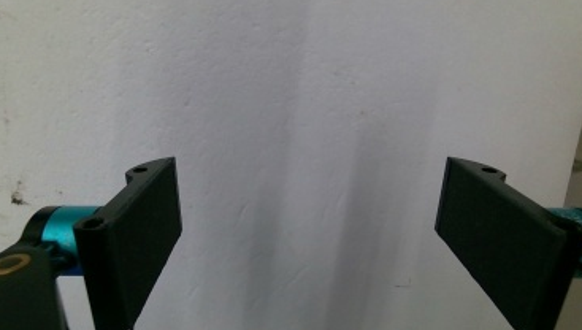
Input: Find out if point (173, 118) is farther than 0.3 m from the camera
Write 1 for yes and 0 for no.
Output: 0
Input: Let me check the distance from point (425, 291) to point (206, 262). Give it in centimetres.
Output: 10.6 cm
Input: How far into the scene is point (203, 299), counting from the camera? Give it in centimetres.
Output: 17.3 cm
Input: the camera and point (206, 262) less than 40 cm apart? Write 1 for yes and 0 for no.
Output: 1
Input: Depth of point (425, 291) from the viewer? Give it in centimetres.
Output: 16.3 cm
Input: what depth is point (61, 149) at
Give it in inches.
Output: 6.6 in
